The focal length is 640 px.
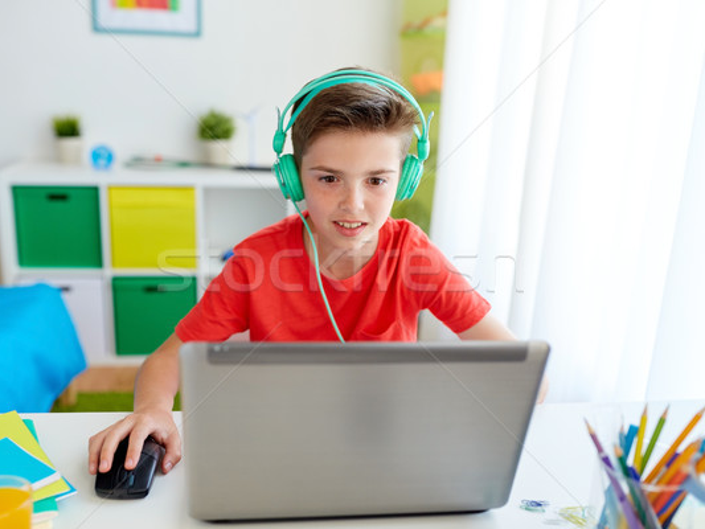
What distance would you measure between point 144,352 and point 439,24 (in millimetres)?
1732

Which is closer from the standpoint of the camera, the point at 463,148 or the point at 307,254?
the point at 307,254

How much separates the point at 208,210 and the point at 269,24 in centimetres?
81

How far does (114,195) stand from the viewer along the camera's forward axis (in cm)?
237

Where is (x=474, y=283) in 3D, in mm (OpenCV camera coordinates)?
(385, 61, 2039)

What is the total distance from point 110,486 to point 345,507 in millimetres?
273

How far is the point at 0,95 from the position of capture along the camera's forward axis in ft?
8.43

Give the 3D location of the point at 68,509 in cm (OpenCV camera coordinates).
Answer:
(-31, 27, 70)

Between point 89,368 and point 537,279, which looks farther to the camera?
point 89,368

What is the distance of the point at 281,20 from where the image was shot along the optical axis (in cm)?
261

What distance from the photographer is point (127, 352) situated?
255 centimetres

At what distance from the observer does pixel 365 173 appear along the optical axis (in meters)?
0.99

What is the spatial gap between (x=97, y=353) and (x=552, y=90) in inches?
76.4

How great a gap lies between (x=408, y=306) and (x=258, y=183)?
1.43 m

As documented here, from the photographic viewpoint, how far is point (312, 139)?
1.00 m

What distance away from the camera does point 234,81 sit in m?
2.65

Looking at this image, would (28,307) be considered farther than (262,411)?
Yes

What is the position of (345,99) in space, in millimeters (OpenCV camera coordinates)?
(-10, -251, 978)

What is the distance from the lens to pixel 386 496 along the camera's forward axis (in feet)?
2.18

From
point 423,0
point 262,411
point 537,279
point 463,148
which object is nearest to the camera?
point 262,411

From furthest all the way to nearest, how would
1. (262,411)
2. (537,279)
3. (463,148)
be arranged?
(463,148) > (537,279) > (262,411)

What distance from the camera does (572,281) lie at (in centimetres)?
154

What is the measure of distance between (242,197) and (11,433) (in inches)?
78.8
